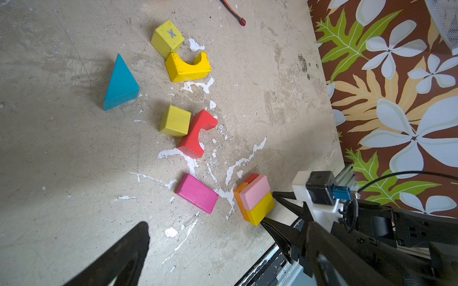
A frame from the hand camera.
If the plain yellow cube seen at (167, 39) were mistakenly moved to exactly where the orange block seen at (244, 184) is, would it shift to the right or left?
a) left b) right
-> b
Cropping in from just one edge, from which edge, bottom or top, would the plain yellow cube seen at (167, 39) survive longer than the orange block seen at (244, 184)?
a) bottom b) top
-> a
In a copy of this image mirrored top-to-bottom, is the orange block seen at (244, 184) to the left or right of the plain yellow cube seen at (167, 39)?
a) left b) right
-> b
